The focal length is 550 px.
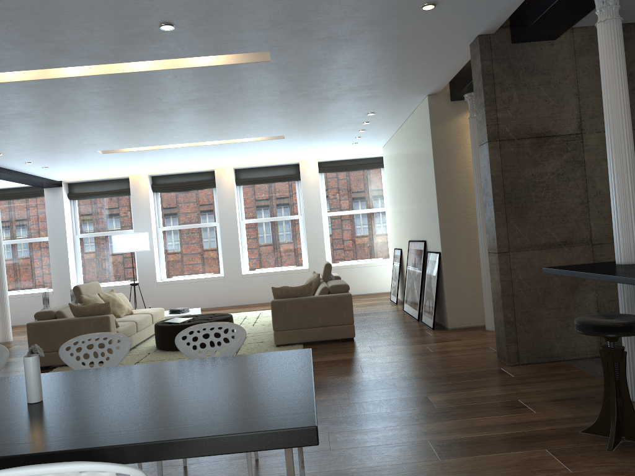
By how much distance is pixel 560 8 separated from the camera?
4236mm

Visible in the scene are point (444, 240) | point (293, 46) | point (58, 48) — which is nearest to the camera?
point (58, 48)

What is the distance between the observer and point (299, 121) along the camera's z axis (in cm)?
787

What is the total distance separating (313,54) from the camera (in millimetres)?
5079

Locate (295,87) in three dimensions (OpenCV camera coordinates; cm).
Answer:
(-24, -168, 611)

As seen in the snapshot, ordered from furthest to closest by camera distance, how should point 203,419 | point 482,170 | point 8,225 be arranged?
point 8,225 > point 482,170 > point 203,419

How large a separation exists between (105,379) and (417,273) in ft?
20.1

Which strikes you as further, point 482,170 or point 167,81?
point 167,81

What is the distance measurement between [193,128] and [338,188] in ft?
16.8

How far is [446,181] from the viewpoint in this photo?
23.0ft

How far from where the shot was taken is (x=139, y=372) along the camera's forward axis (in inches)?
104

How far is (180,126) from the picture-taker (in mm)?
7557

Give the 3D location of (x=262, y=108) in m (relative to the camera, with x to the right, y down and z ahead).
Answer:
(-0.69, -1.64, 6.93)

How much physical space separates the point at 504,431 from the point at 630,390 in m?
1.06

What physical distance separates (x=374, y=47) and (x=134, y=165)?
6808 mm

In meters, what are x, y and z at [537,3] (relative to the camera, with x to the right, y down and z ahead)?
(1.76, -1.87, 4.39)

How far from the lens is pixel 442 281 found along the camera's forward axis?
7083mm

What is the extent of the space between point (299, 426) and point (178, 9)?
3257 mm

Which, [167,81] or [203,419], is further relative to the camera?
[167,81]

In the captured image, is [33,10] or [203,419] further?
[33,10]

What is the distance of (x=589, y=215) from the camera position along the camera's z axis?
497 cm

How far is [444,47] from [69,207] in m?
9.65

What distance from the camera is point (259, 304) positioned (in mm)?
11802
